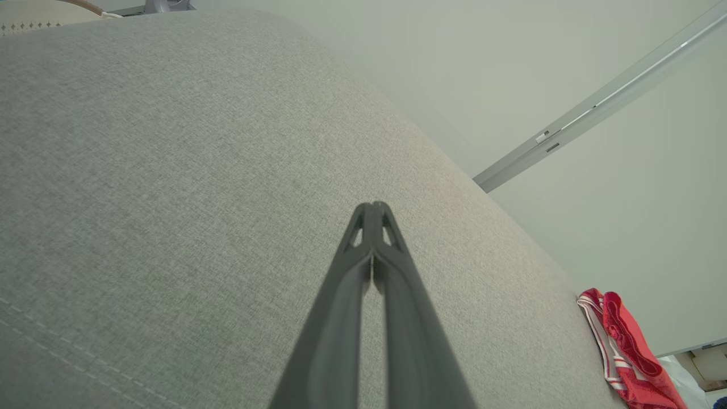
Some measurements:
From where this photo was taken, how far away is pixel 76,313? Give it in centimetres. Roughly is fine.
12cm

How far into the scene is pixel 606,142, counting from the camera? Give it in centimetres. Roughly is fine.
69cm

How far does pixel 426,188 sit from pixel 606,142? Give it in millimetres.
661mm

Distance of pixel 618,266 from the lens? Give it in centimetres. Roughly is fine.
88cm

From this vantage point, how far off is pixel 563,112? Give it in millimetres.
681mm

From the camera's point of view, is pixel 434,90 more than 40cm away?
yes

